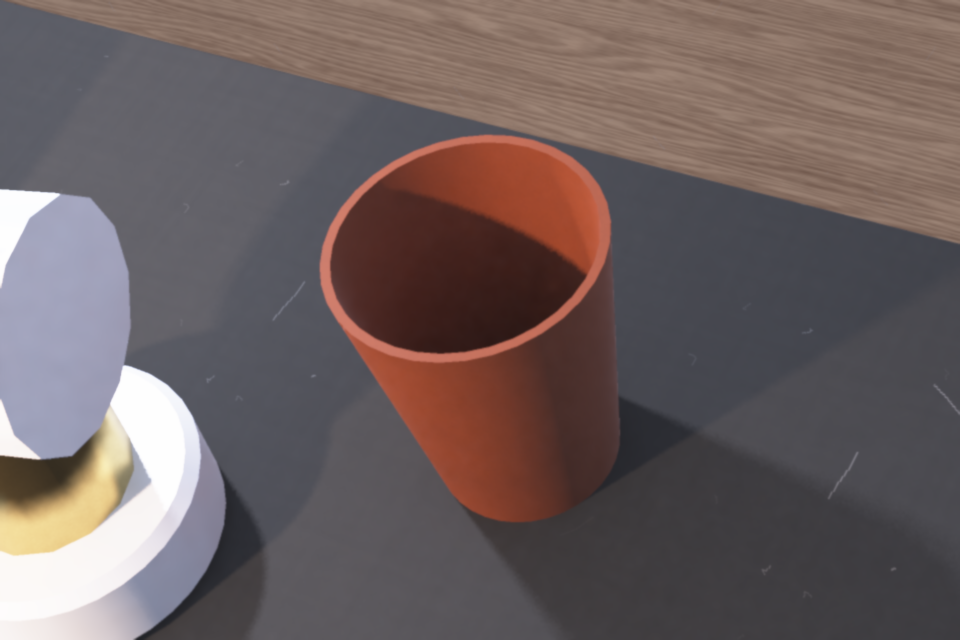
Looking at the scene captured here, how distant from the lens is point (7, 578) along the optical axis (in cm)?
62.9

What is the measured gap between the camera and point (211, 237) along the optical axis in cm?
75.3

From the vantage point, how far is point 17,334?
54.9 cm

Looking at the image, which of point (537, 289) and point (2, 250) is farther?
point (537, 289)

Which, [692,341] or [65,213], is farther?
[692,341]

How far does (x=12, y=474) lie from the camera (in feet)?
1.971

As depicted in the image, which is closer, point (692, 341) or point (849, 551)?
point (849, 551)

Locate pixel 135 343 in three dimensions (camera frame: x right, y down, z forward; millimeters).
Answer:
(-123, 8, 727)

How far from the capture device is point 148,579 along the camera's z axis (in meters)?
0.630

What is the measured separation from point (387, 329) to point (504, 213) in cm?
5.1

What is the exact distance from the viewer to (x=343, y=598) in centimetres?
64.1

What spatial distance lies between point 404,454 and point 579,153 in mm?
140

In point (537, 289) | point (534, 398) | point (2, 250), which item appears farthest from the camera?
point (537, 289)

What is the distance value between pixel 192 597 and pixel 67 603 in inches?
1.84

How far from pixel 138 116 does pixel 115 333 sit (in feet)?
0.724

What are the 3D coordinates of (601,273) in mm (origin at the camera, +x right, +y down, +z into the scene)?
(34, -13, 572)

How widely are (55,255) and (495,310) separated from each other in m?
0.155

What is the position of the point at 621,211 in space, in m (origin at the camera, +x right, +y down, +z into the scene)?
(0.050, -0.038, 0.719)

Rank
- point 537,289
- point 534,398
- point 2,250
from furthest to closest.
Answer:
point 537,289 > point 534,398 > point 2,250

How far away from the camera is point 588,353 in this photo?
23.12 inches

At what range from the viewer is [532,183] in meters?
0.616

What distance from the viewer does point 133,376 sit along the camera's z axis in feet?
2.198

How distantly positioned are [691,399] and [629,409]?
0.81 inches
